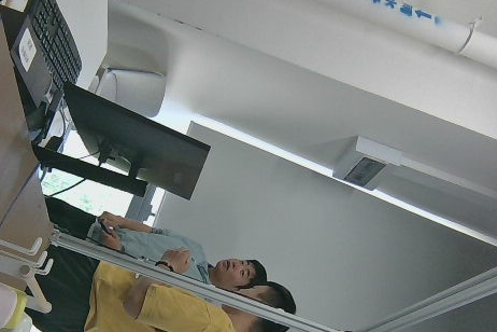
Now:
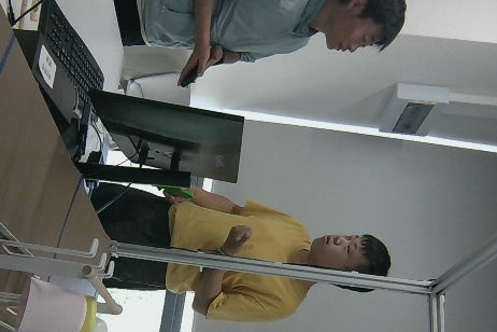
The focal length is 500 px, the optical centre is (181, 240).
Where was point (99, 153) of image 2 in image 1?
[60, 139]
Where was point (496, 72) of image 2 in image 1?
[447, 148]
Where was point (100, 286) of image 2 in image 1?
[34, 284]
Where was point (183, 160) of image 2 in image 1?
[143, 168]
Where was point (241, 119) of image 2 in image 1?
[206, 146]
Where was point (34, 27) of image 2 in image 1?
[22, 7]
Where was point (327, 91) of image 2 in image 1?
[294, 127]
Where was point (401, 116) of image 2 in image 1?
[355, 168]
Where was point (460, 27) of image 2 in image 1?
[425, 100]
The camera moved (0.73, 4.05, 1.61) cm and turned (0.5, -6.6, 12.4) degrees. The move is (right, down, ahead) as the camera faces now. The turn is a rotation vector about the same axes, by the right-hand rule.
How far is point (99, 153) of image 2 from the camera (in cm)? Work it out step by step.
Match in image 1: (60, 139)
Lens distortion: small
Corrected for the turn = (60, 139) rotated by (-0.5, 6.6, -12.4) degrees = (102, 167)
Parallax in y = 167 - 153 = 14 px
Pixels from centre = 167 - 240 = -73 px
Depth = (focal length × move down - pixels from centre × move ahead) / parallax = (500 × 4.05 - (-73) × 1.61) / 14 = (2025 - (-117.53)) / 14 = 2142.53 / 14 = 153.0 cm
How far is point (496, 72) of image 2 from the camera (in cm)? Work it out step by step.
Match in image 1: (447, 148)
Lens distortion: small
Corrected for the turn = (447, 148) rotated by (-0.5, 6.6, -12.4) degrees = (497, 81)
Parallax in y = 81 - 72 = 9 px, too small to triangulate
Depth by eye ≈ 226.7 cm
